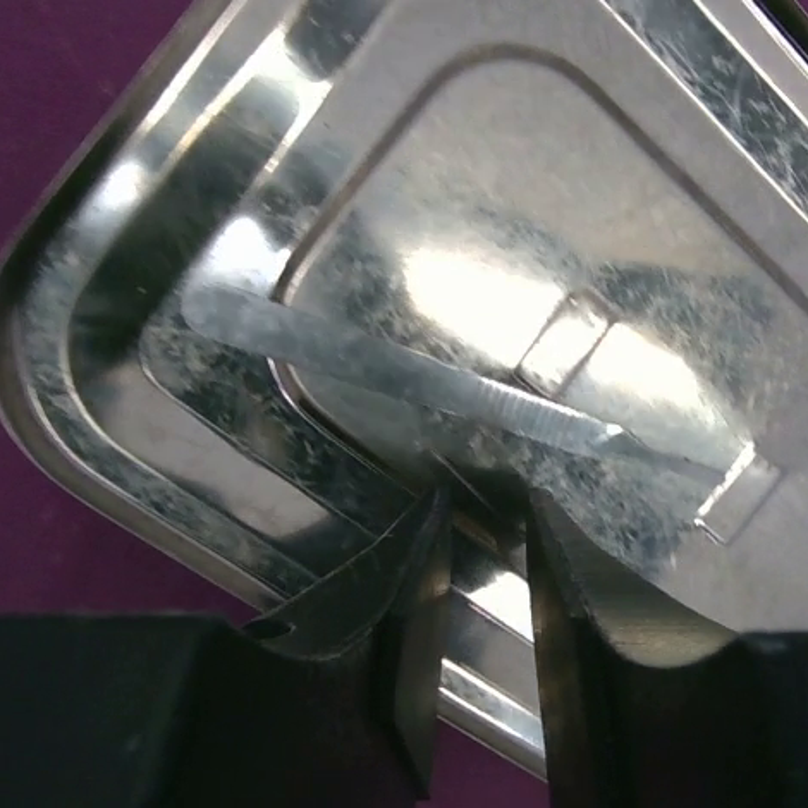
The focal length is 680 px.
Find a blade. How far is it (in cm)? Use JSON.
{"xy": [246, 322], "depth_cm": 13.3}
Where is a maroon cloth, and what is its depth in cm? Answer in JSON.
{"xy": [24, 73], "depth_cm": 11.9}
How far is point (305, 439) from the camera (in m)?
0.140
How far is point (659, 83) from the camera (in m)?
0.144
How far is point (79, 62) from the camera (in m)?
0.121
